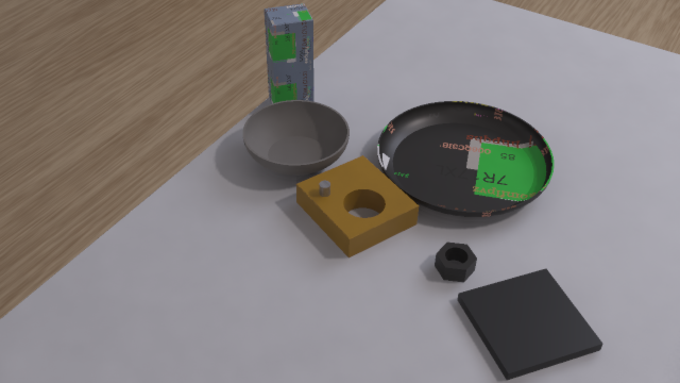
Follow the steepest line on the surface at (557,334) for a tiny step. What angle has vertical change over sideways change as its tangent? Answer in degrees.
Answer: 0°
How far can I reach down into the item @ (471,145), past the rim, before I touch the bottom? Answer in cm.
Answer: 1.4 centimetres
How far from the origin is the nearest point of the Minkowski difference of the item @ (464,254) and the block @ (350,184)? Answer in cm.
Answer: 3.7 centimetres
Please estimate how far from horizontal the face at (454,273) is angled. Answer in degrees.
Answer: 88°
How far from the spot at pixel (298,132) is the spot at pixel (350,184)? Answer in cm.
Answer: 9.7 centimetres
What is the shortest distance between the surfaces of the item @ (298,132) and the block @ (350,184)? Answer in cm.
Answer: 0.5 centimetres
